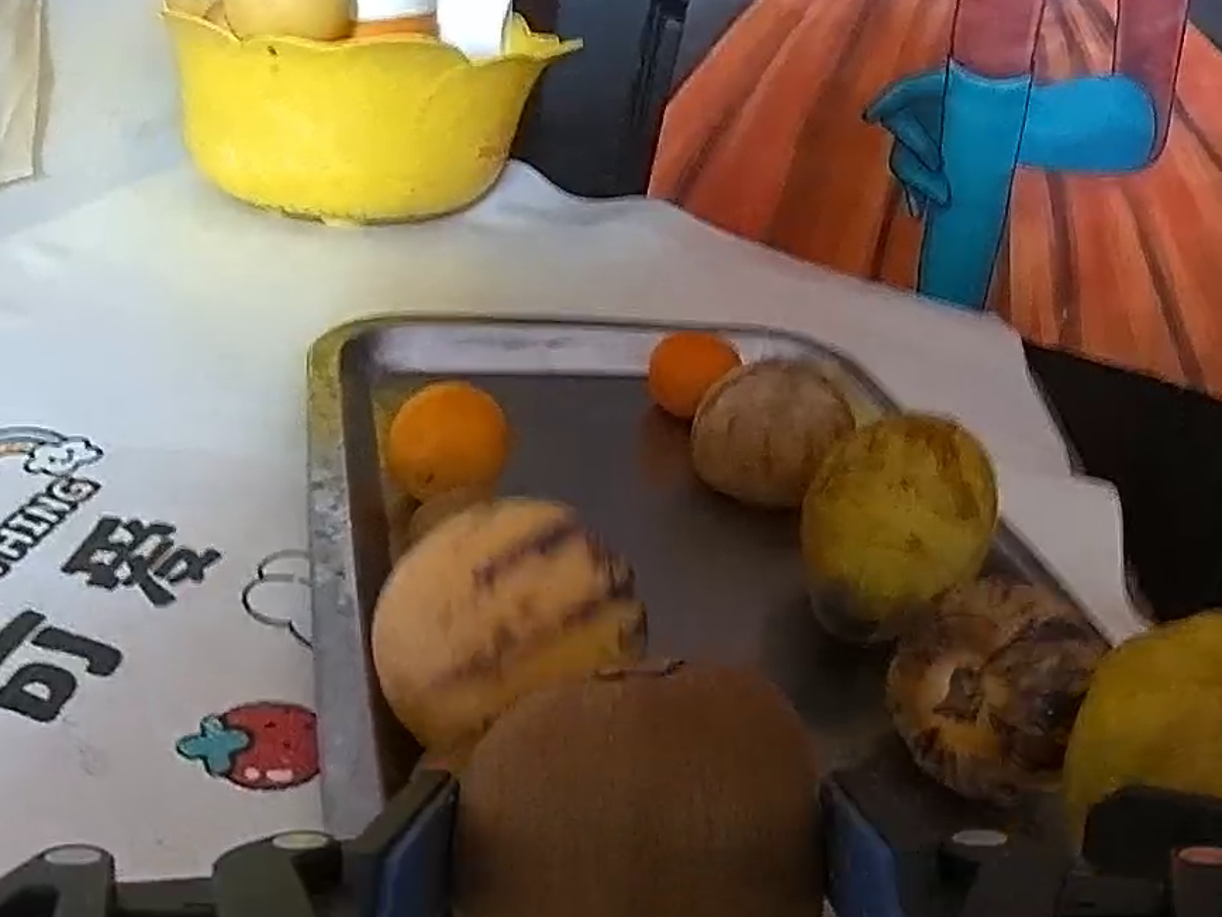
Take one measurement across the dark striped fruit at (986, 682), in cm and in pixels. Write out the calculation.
Actual size ~ 4.8 cm
Edge pixels: (945, 786), (1026, 585)
Size in the image = sqrt((1026 - 945)**2 + (786 - 585)**2) = 217 px
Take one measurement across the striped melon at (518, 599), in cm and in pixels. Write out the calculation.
Actual size ~ 5.0 cm
Edge pixels: (380, 688), (602, 546)
Size in the image = sqrt((602 - 380)**2 + (688 - 546)**2) = 264 px
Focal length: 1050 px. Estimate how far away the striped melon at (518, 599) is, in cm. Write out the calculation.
Distance = focal length * actual size / size in the image = 1050 * 5.0 / 264 = 19.9 cm
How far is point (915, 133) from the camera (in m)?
0.797
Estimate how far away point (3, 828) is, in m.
0.163
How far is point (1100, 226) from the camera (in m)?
0.824
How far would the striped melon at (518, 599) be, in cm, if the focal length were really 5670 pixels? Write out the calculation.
Distance = focal length * actual size / size in the image = 5670 * 5.0 / 264 = 107.4 cm
